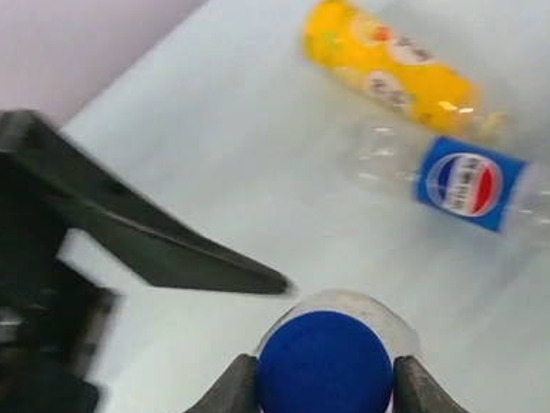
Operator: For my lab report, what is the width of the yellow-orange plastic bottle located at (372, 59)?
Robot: My estimate is 0.055m.
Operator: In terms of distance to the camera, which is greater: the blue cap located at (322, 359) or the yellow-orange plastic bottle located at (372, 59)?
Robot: My answer is the yellow-orange plastic bottle.
